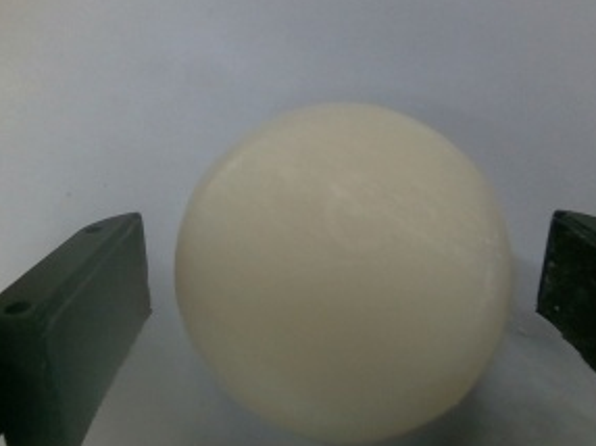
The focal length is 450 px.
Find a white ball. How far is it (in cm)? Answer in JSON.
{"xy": [342, 253], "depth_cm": 8.6}
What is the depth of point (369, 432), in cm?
8.6
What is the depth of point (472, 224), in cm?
8.8
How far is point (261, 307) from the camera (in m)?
0.086
